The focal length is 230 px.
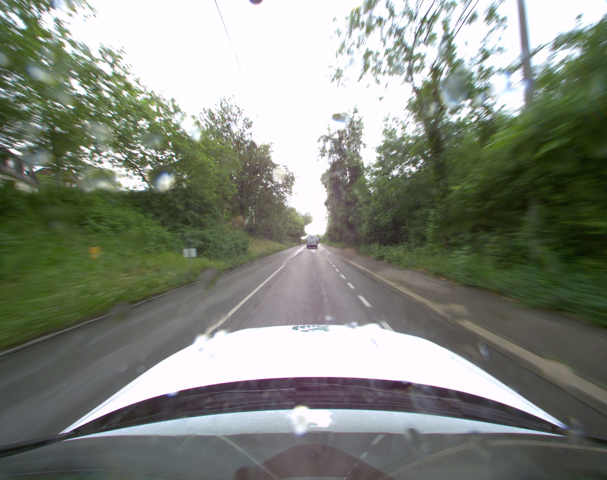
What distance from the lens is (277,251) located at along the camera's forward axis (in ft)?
114

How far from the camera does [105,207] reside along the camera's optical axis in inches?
457

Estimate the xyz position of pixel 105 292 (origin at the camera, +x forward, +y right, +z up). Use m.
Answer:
(5.89, -5.24, -1.38)

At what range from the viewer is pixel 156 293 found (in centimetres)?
750

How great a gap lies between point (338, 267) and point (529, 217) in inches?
339

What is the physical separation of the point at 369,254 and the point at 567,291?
46.0 feet

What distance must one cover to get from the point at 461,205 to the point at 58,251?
13411 millimetres

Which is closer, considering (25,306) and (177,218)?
(25,306)

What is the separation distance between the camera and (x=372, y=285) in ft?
24.8

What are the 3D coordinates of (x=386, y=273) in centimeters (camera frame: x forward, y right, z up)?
(930, 323, -140)

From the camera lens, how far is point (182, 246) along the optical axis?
1345cm

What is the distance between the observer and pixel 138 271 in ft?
29.0

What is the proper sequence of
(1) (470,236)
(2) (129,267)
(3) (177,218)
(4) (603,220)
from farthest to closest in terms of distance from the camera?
(3) (177,218), (2) (129,267), (1) (470,236), (4) (603,220)

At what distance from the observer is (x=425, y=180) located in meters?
10.5

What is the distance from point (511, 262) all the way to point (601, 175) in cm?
296

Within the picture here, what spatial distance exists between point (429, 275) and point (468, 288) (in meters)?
2.01

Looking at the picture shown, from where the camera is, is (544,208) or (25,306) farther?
(544,208)

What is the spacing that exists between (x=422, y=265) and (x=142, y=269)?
1149cm

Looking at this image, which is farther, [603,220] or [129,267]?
[129,267]

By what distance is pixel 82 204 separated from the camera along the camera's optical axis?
35.3ft

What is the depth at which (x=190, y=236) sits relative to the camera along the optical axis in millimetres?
14398

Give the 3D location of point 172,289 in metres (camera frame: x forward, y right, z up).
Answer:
(8.29, -4.95, -1.84)

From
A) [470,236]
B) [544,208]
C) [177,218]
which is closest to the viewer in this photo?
[544,208]
